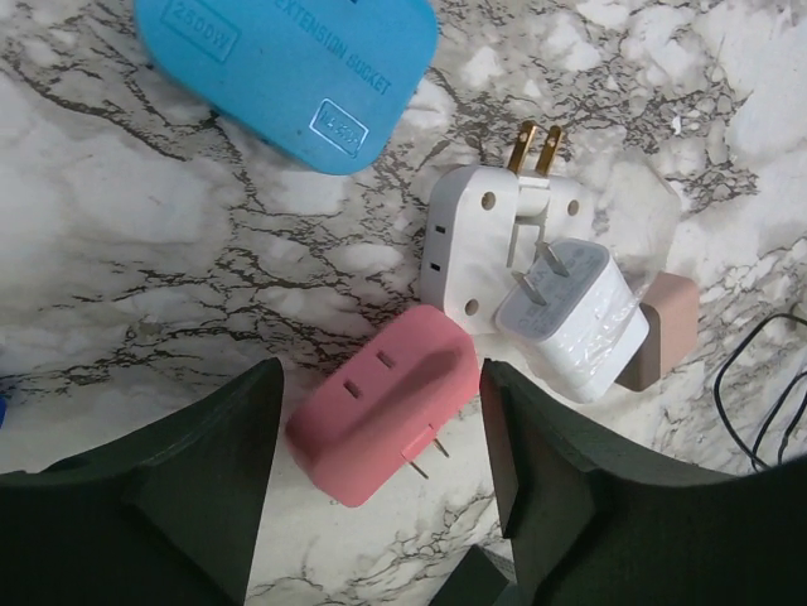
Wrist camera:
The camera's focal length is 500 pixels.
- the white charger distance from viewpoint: 15.5cm
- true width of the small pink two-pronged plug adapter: 6.8cm
